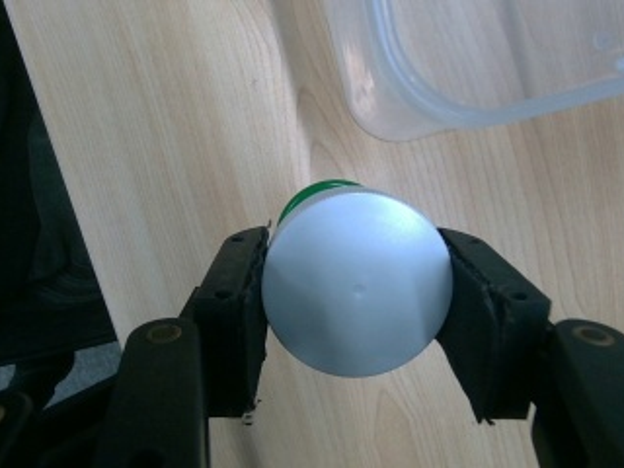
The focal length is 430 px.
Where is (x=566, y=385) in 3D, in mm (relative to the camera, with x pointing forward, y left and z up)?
(61, -37, -22)

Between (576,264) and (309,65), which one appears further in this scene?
(576,264)

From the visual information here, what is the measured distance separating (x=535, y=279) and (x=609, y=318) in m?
0.054

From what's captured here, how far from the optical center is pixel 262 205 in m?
0.233

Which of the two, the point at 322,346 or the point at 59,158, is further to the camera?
the point at 59,158

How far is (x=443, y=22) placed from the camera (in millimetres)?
227

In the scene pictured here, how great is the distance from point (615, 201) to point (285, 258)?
0.244 m

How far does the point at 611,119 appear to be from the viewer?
0.240 meters

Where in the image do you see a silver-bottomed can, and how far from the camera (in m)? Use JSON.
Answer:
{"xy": [353, 293], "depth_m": 0.086}

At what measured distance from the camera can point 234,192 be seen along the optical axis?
0.757ft

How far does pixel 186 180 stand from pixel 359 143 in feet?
0.315

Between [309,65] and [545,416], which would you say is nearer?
[545,416]

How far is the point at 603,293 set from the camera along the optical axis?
25.1 centimetres

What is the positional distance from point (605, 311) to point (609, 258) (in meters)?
0.032

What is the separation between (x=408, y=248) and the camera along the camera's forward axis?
0.284 feet

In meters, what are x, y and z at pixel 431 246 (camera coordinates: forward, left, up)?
(0.088, -0.025, -0.003)

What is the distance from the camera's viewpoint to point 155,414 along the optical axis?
0.053 m

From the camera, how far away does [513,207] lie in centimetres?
24.2
